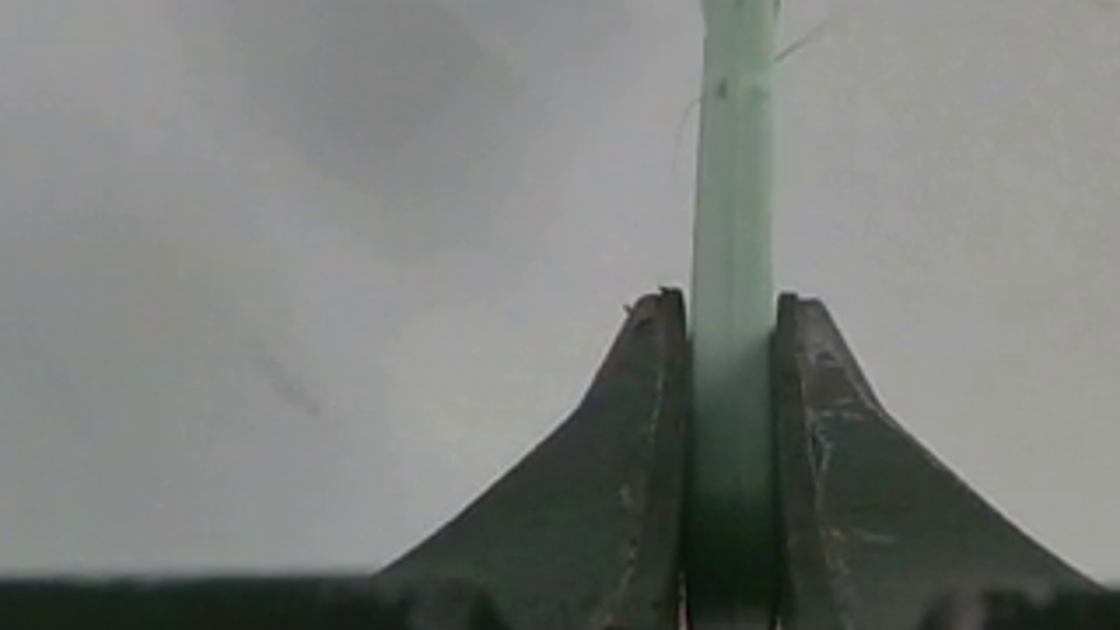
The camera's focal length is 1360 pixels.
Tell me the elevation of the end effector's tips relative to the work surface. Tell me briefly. I'd estimate 21.3 centimeters.
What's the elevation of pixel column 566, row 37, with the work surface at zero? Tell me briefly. Its height is 0.0 centimeters.
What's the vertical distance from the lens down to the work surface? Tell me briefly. The camera is at 36.3 centimeters.
